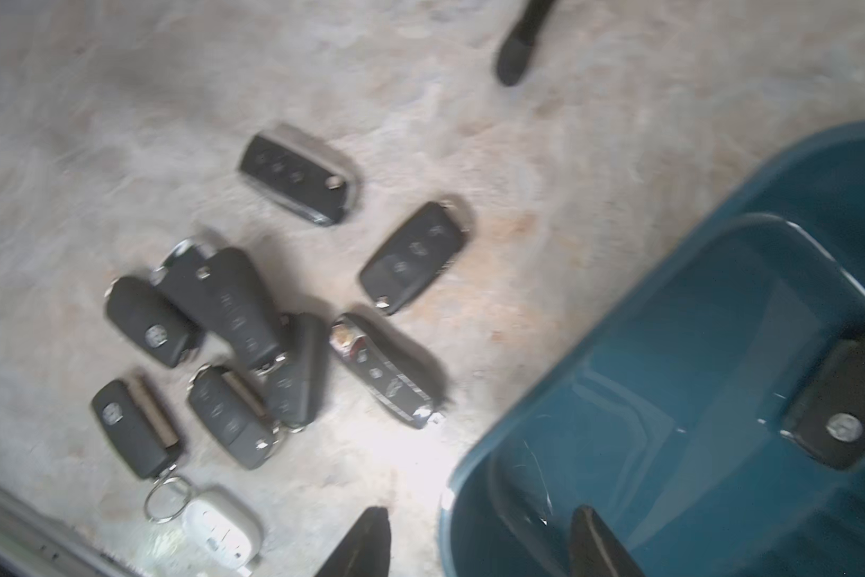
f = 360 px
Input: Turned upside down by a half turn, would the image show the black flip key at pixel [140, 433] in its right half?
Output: yes
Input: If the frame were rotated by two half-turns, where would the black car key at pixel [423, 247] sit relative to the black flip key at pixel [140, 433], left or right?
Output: right
